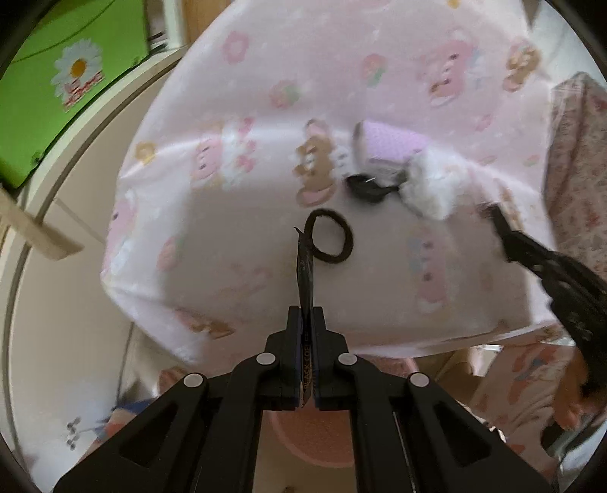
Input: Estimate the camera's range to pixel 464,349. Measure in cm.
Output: 50.7 centimeters
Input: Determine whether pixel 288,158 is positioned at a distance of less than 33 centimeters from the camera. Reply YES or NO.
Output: YES
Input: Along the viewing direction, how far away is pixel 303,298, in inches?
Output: 4.8 inches
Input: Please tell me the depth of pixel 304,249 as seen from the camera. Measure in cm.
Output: 14.1 centimeters
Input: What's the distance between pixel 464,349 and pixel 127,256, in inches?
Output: 29.8 inches
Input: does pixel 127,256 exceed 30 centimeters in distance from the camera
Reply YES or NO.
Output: NO
